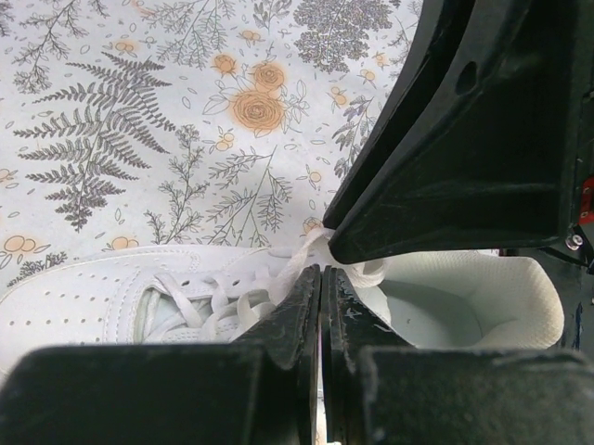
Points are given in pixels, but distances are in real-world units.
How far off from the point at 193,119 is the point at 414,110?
0.763 ft

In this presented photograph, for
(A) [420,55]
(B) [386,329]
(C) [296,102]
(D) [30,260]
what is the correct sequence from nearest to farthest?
(B) [386,329] → (A) [420,55] → (D) [30,260] → (C) [296,102]

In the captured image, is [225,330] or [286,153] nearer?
[225,330]

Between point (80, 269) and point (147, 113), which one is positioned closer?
point (80, 269)

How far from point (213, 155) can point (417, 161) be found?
0.227 metres

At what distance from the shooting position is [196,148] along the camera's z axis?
0.317 meters

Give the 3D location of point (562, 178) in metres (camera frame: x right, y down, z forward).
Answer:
(0.074, -0.012, 0.104)

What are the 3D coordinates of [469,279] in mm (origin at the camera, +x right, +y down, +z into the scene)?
(97, 32, 215)

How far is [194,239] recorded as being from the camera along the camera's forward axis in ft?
0.935

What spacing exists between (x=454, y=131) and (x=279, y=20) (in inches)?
13.46

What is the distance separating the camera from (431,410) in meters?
0.029

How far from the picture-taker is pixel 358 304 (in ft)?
0.333

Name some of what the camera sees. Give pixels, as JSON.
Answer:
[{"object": "white lace", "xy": [297, 263]}]

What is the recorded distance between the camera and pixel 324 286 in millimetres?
120

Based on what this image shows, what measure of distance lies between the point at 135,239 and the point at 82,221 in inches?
1.45

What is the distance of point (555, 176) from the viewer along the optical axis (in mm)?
105

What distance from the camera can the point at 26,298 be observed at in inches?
7.95

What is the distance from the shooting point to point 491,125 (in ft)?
0.342
